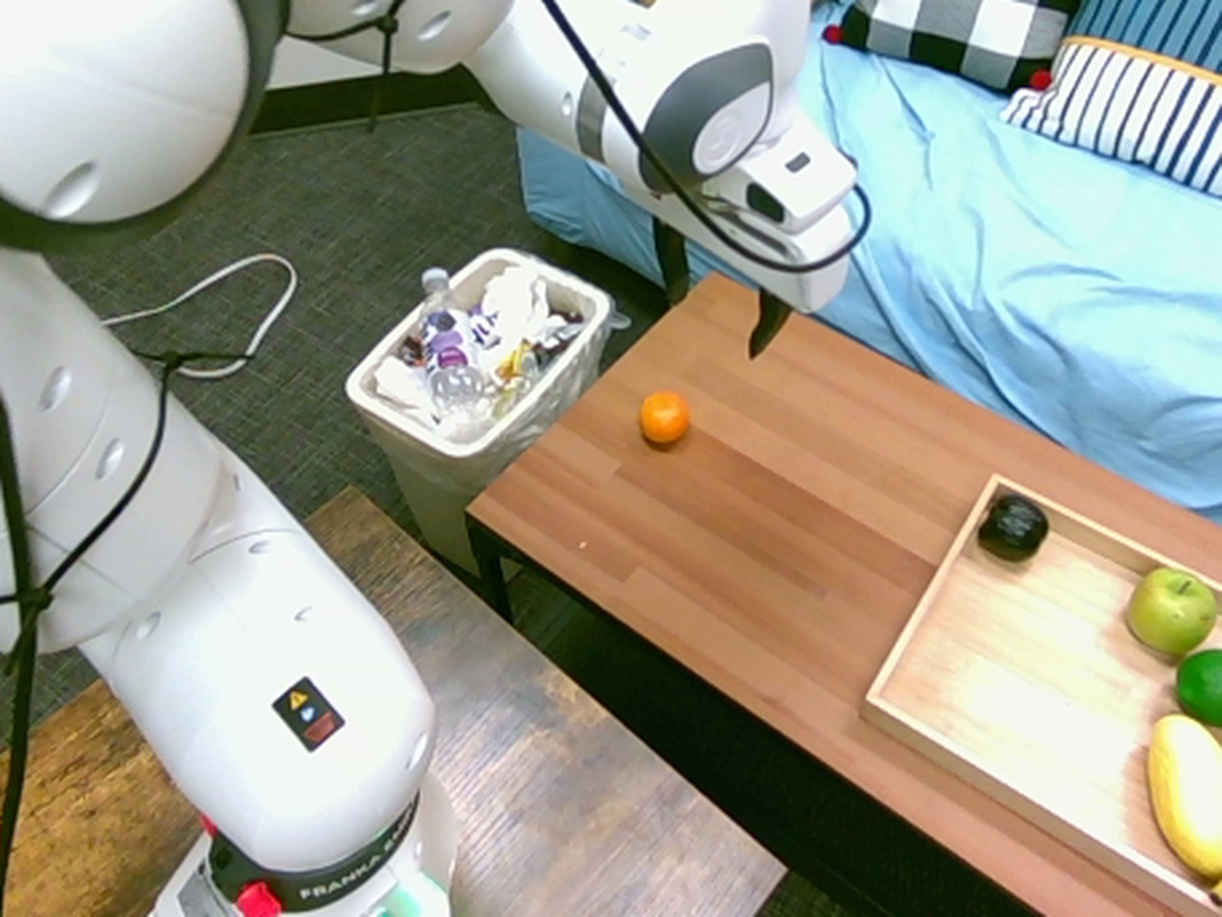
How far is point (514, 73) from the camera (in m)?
0.636
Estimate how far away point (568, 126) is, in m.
0.632
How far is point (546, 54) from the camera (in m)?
0.621
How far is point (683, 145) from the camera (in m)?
0.598
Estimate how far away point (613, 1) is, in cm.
62.8
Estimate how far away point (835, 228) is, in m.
0.718
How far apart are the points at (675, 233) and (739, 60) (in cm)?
25.6
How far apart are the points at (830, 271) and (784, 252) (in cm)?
3.4
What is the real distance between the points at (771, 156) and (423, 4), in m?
0.353
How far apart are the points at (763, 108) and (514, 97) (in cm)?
15.1
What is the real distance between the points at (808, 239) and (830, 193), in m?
0.033
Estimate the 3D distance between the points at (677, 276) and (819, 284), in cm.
17.2
